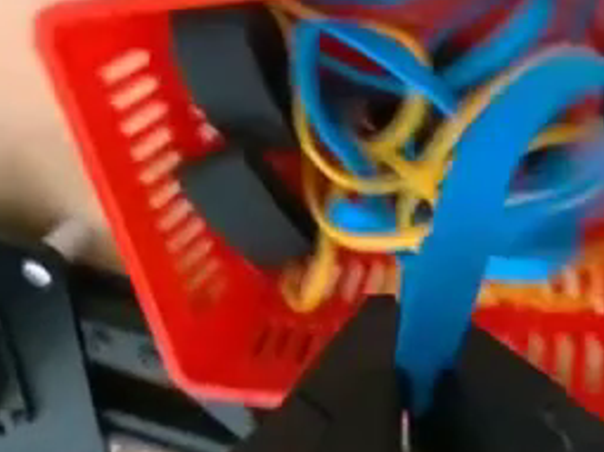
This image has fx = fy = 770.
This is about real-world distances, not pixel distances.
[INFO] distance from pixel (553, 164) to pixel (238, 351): 0.101 metres
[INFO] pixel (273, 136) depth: 0.190 metres
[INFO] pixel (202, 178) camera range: 0.195 metres
